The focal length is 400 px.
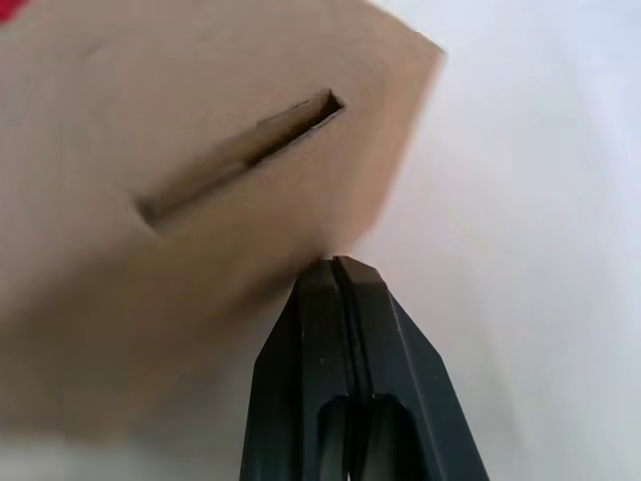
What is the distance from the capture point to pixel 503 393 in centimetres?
10.7

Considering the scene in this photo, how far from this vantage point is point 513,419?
0.10m

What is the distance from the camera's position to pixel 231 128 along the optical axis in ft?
0.20

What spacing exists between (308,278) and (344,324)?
0.01m

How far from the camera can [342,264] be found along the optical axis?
0.07 m

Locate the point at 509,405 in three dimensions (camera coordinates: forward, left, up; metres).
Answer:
(0.106, -0.054, -0.046)

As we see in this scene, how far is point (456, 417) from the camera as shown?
56 millimetres

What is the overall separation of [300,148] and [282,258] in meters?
0.02

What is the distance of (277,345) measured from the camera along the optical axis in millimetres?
64

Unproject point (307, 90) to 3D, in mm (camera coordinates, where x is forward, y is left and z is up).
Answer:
(69, 1, 26)

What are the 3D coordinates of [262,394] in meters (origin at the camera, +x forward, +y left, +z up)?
(0.058, 0.007, -0.023)

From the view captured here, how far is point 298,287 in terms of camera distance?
0.07 meters

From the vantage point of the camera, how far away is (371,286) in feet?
0.24

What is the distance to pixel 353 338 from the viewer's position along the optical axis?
6.4 cm
